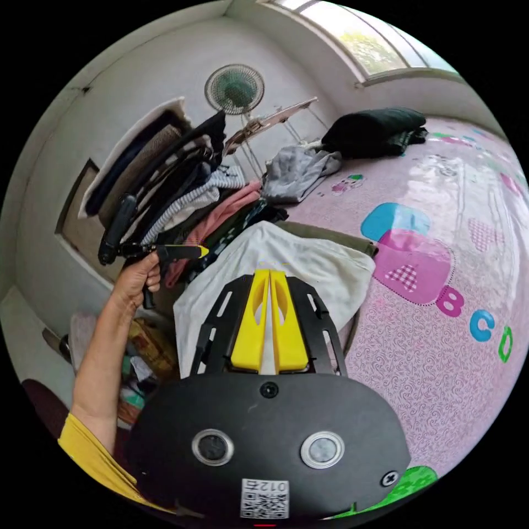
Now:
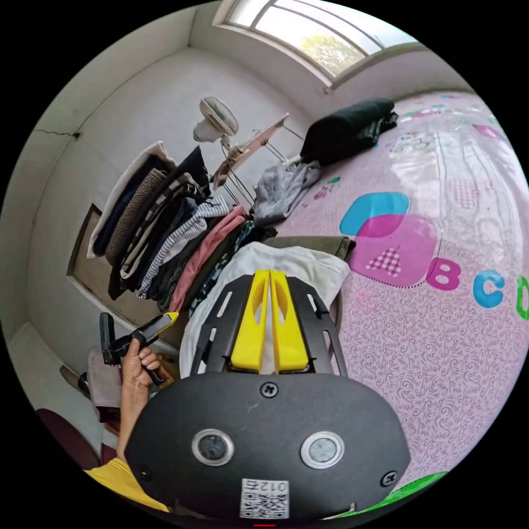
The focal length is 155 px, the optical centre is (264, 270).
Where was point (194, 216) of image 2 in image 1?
[207, 183]
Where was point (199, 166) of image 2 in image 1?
[220, 130]
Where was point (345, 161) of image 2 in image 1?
[368, 161]
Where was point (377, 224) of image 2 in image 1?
[399, 237]
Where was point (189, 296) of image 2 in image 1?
[187, 268]
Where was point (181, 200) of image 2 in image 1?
[195, 164]
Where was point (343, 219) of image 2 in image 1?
[364, 221]
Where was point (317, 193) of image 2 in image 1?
[335, 185]
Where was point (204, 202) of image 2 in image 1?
[218, 170]
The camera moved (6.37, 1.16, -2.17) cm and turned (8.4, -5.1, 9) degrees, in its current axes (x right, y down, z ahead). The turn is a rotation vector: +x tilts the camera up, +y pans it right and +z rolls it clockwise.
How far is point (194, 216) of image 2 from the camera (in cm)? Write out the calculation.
Same point in image 1: (207, 183)
Lens distortion: too large to triangulate
Depth: about 42.3 cm
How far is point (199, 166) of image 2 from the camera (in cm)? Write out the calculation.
Same point in image 1: (220, 130)
Lens distortion: too large to triangulate
Depth: about 44.4 cm
